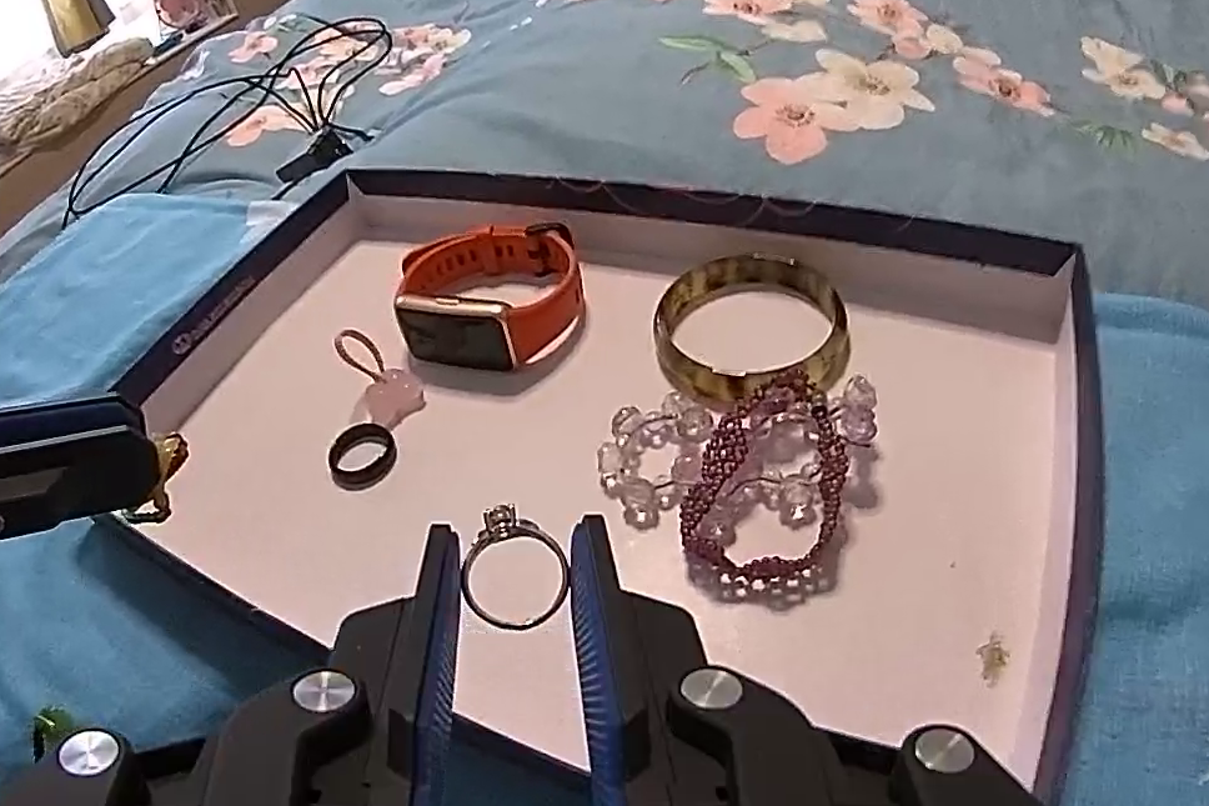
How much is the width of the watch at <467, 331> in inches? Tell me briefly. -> Somewhere near 2.5 inches.
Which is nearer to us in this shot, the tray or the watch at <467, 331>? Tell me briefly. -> Closer: the tray
